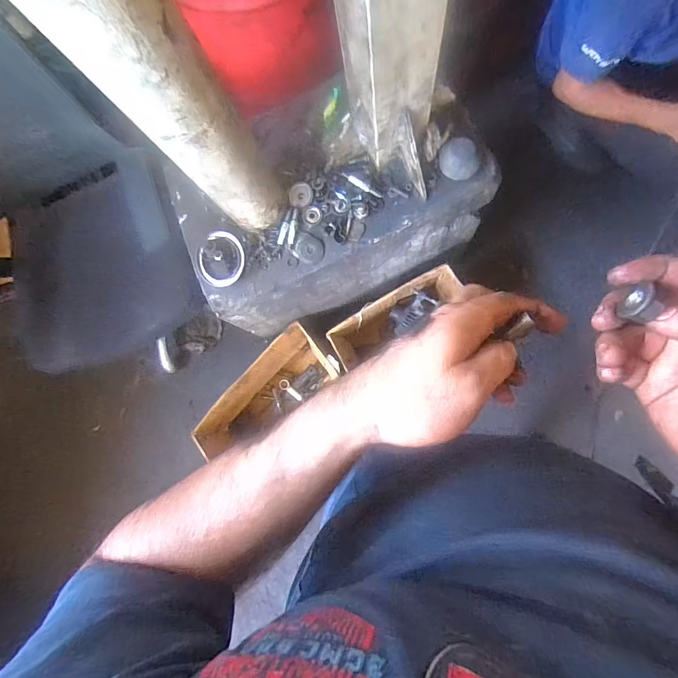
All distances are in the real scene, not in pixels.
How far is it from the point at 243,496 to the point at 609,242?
136.0 cm

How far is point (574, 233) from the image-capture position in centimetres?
125.9

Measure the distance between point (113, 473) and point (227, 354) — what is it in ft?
2.093

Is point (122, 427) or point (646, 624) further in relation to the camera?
point (122, 427)

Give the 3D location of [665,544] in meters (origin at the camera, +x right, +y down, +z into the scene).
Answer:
(0.189, 0.119, 0.236)

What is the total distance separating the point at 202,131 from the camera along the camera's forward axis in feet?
1.551

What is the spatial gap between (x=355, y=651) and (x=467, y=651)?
1.78 inches

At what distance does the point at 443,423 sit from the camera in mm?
212

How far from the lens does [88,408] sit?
4.745ft

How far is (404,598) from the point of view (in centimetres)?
18.8

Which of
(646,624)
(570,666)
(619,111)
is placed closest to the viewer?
(570,666)

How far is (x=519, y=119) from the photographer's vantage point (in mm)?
1213

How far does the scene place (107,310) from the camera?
4.698 feet

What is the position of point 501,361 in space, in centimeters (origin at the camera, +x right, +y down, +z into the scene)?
(9.1, 1.2, 22.8)

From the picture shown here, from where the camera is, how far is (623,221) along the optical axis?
1203 mm

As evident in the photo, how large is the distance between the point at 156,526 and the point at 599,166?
143.9cm

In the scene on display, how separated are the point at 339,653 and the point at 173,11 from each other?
0.493 meters

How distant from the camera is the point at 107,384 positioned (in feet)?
4.815

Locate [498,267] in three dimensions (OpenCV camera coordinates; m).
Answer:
(0.509, -0.228, 1.303)

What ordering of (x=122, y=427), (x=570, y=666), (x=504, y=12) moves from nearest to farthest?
(x=570, y=666), (x=504, y=12), (x=122, y=427)

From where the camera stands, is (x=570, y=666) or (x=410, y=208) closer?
(x=570, y=666)

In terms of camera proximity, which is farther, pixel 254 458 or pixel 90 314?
pixel 90 314

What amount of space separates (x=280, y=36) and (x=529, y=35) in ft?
2.331
